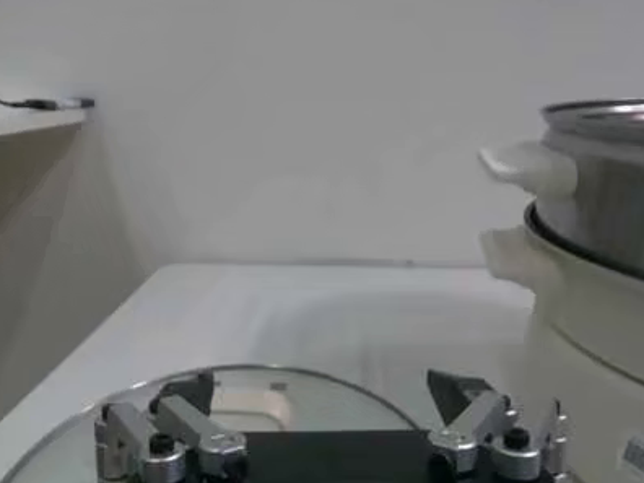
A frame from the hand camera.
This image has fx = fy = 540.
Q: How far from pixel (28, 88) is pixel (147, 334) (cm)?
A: 39.9
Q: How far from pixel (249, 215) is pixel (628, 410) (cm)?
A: 51.5
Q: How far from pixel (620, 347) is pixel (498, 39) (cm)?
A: 44.2
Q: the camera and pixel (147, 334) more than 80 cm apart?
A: no
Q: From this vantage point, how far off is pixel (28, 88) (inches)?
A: 27.3
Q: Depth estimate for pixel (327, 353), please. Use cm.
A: 49.8
